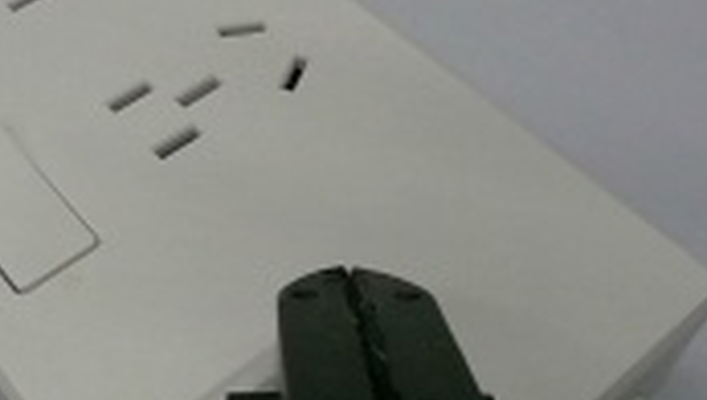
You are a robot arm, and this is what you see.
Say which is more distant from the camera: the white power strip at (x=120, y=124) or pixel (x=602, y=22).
Pixel (x=602, y=22)
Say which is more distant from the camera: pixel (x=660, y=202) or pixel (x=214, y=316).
Pixel (x=660, y=202)
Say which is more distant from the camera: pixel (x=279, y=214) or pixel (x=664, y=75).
Pixel (x=664, y=75)
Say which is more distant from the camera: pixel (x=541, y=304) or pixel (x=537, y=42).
Pixel (x=537, y=42)
